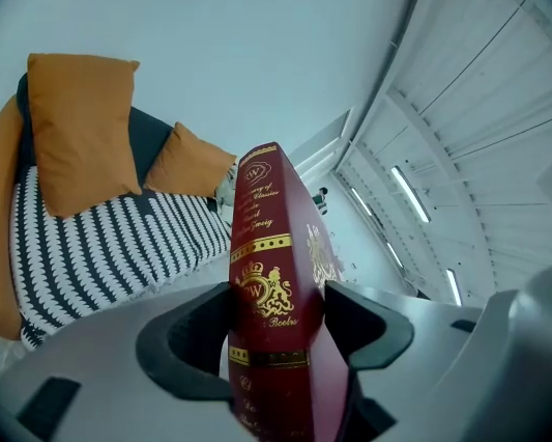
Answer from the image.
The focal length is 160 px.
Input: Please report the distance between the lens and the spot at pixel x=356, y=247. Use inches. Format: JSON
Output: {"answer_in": 195.9}
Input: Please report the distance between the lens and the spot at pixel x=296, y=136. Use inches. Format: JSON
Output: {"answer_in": 64.7}
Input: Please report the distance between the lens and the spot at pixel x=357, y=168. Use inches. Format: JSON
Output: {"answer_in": 161.3}
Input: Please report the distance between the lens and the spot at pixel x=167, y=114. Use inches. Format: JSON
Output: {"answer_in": 22.1}
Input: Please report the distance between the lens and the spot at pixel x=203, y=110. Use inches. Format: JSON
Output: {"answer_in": 26.7}
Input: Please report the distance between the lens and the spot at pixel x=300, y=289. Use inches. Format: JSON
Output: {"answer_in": 2.8}
